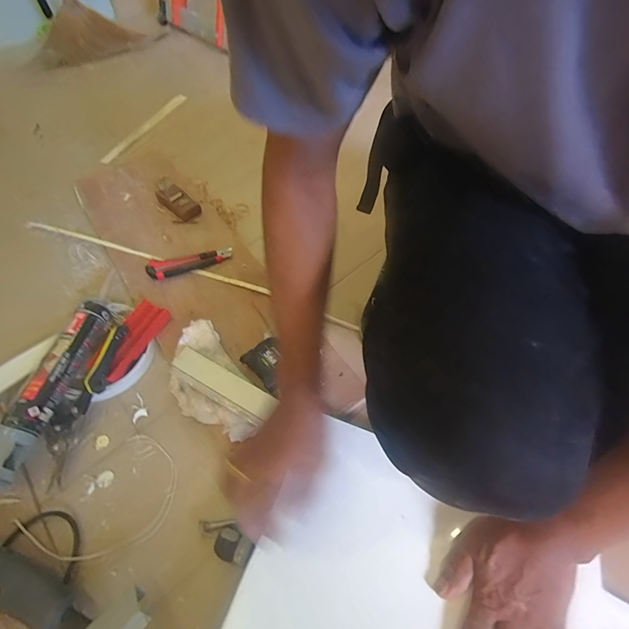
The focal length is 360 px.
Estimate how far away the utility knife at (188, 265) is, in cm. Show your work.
Edges: (145, 269), (231, 257)
Physical size parallel to the image plane: about 16.6 cm
Size in the image = sqrt((231 - 145)^2 + (269 - 257)^2) = 87 px
Distance from the camera = focal length * physical size / size in the image = 360 * 16.6 / 87 = 68.7 cm
